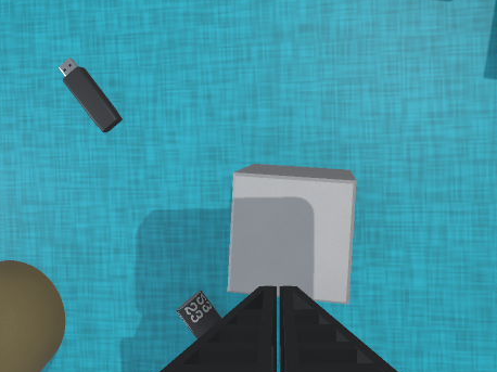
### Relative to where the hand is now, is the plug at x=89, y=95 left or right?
Left

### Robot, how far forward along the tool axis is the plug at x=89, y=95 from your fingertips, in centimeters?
8.9 centimeters

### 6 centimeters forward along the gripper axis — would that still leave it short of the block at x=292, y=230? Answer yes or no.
No

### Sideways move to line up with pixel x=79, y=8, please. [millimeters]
98 millimeters left

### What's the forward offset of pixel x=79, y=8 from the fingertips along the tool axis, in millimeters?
101 millimeters

